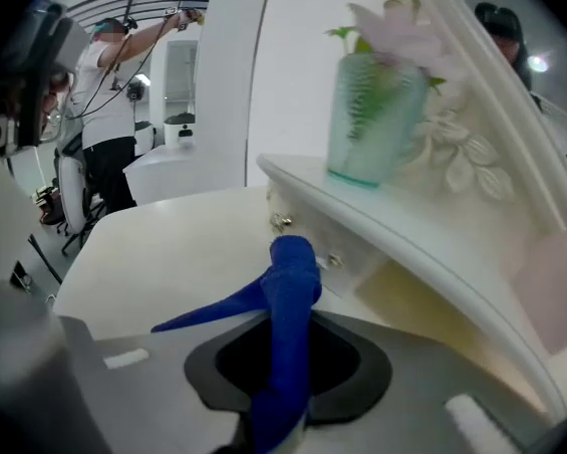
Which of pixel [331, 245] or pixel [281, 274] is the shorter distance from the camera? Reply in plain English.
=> The closer one is pixel [281, 274].
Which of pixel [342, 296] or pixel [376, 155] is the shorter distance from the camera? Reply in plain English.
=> The closer one is pixel [376, 155].
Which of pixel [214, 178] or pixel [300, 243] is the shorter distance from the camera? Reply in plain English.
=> The closer one is pixel [300, 243].
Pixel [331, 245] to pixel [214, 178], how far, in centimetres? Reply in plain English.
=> About 79.2 centimeters.
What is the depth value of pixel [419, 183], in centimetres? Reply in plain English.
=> Around 13.2 centimeters.
